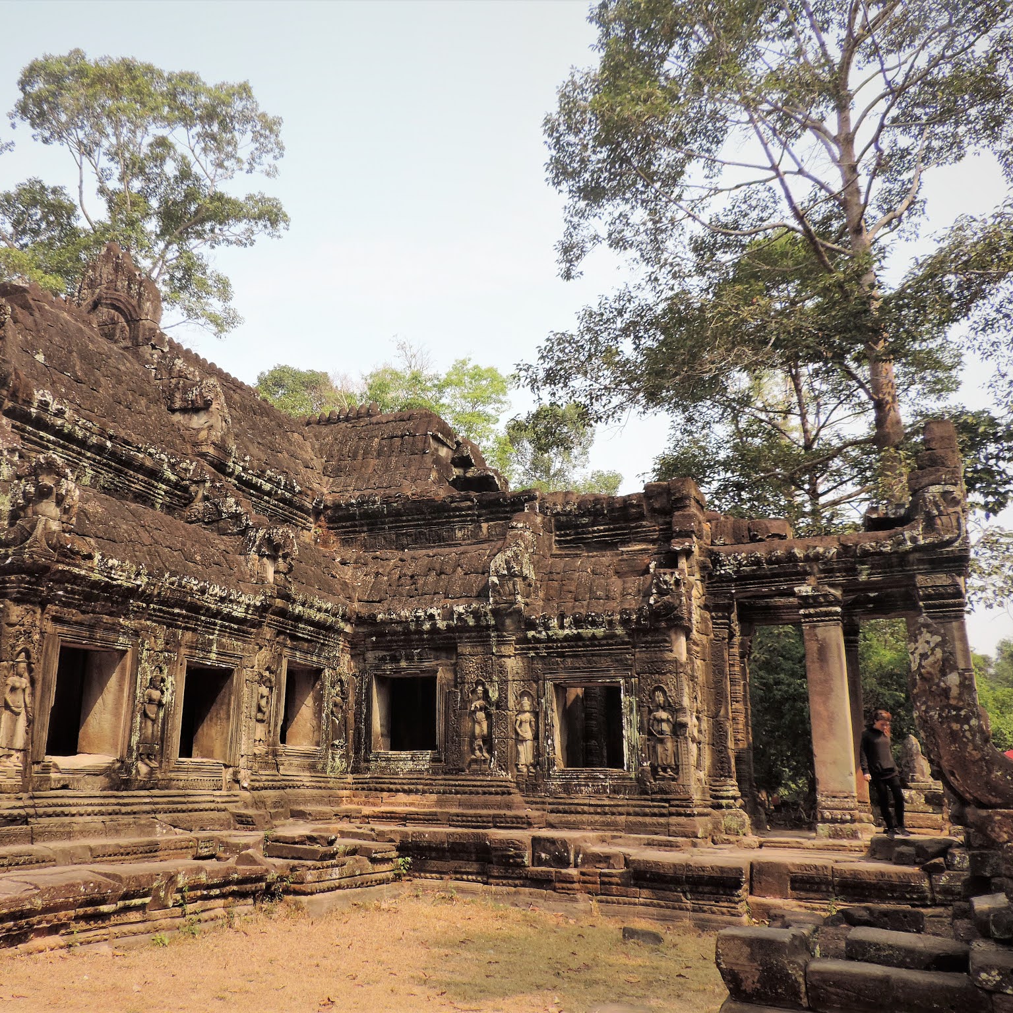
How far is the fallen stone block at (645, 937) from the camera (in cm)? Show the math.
Edges: (621, 932), (663, 939)
True size ≈ 38.2 cm
Size in the image = sqrt((663 - 621)^2 + (939 - 932)^2) = 43 px
Focal length ≈ 950 px
Distance from the camera = focal length * true size / size in the image = 950 * 38.2 / 43 = 844.0 cm
